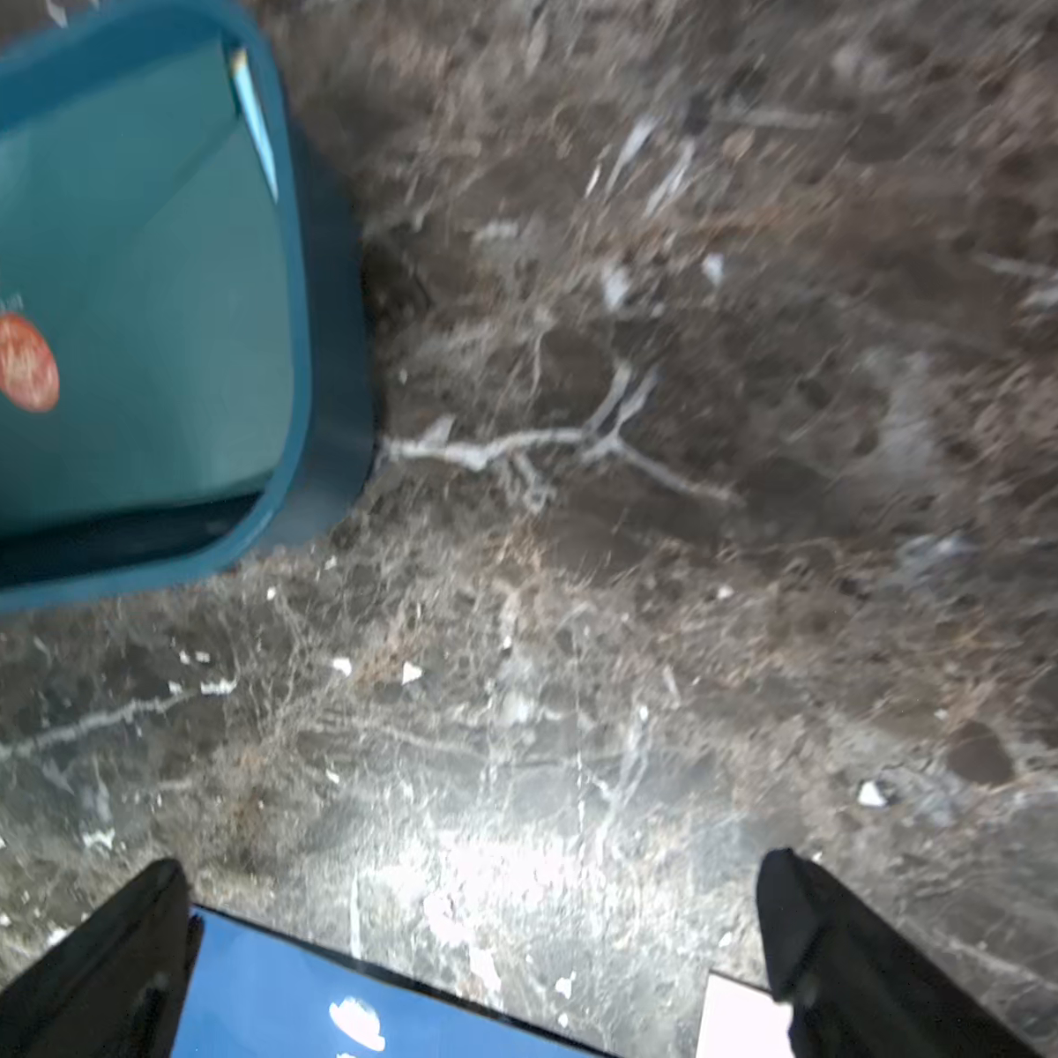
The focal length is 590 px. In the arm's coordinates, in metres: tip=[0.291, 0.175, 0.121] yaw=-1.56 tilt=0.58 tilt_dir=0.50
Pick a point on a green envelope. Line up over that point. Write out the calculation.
Green envelope: at (33, 317)
Going straight down, the gripper lands at: (575, 718)
Offset right in the image: about -0.170 m
Offset up in the image: about 0.124 m
Image right, in the arm's axes = (cos(yaw), sin(yaw)) = (cos(-1.56), sin(-1.56)) = (0.011, -1.000)
Image up, in the arm's axes = (-sin(yaw), cos(yaw)) = (1.000, 0.011)
Move = offset right * image right + offset up * image up = -0.170 * (0.011, -1.000) + 0.124 * (1.000, 0.011) = (0.122, 0.171) m
Target = tip + move = (0.291, 0.175) + (0.122, 0.171) = (0.413, 0.346) m
Length of the move = sqrt(0.122^2 + 0.171^2) = 0.210 m
Lined up to begin with (within 0.02 m)? 0.210 >= 0.02, so no
